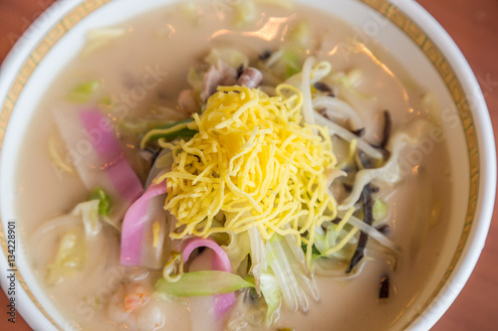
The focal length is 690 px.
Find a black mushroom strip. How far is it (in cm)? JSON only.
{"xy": [363, 235], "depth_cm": 29.4}
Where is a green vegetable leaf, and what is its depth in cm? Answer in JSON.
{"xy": [203, 283], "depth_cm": 27.9}
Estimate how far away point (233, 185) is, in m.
0.27
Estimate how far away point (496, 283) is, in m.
0.30
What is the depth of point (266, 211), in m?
0.27
